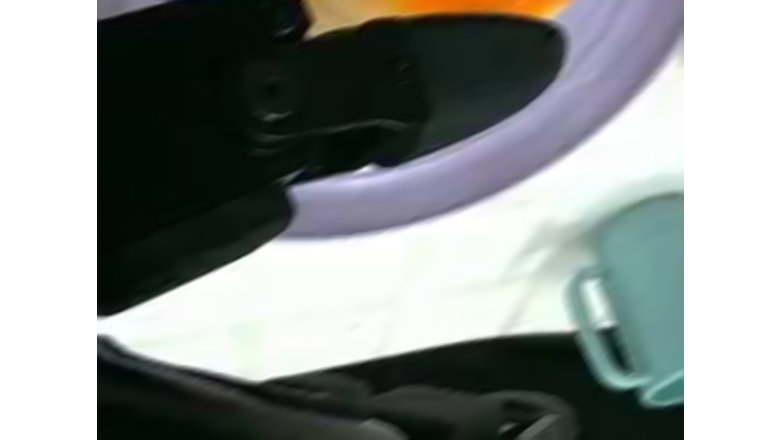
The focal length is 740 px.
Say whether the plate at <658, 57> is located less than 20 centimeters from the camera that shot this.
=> no
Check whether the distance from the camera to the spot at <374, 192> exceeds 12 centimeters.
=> yes
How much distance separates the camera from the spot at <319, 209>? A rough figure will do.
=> around 29 centimeters
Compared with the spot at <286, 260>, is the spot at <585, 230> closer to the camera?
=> no
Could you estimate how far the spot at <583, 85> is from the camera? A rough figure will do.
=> around 27 centimeters
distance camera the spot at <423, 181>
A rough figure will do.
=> around 29 centimeters
